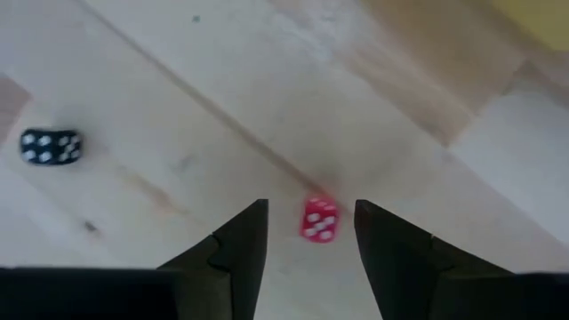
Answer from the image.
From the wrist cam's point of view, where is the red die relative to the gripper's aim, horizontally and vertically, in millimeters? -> right by 3 mm / down by 12 mm
